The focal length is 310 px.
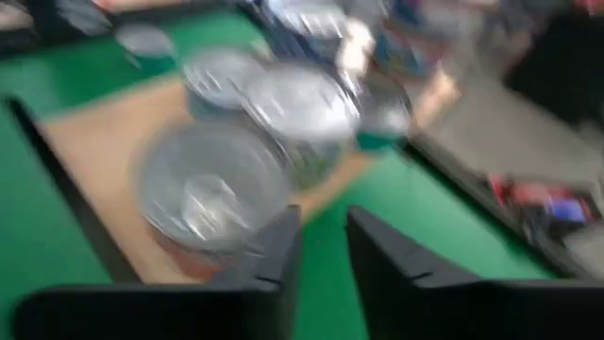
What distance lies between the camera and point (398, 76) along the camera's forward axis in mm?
284

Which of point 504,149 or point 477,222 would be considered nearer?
point 477,222

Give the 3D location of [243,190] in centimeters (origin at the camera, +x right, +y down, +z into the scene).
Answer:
(-3.3, 1.2, 17.5)

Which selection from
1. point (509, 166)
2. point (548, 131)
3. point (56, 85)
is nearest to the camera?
point (56, 85)

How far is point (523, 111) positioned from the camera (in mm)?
2177

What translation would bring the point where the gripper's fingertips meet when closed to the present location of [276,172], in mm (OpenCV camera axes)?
(-25, -17, 80)

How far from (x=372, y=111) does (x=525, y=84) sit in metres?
2.559

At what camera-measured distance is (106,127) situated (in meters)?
0.265

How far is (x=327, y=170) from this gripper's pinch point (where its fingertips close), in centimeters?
14.3

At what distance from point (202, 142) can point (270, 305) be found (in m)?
0.151

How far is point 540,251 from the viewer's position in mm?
424

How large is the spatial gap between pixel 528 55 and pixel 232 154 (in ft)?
8.649

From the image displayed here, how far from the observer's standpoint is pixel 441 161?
48.8cm

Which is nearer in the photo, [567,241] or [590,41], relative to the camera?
[567,241]

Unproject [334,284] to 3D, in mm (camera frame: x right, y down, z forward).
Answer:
(39, 134, 358)

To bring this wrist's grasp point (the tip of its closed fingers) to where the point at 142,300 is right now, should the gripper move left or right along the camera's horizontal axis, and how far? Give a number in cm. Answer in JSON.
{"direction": "left", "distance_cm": 2.8}

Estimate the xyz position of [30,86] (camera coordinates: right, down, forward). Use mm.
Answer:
(-420, -129, 474)

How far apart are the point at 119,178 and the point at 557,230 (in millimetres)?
549

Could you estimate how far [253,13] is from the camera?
700 mm

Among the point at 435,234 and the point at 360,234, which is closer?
the point at 360,234

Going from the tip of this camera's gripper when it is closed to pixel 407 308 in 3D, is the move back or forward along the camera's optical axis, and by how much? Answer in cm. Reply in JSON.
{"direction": "back", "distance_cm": 4.1}

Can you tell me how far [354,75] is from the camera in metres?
0.266

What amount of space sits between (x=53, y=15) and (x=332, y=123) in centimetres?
57.2

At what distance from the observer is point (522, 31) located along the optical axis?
235.8 centimetres

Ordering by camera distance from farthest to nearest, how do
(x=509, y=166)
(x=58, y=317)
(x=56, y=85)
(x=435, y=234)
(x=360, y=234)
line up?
(x=509, y=166) → (x=56, y=85) → (x=435, y=234) → (x=360, y=234) → (x=58, y=317)

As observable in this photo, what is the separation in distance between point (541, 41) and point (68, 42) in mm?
2572

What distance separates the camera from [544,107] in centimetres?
220.0
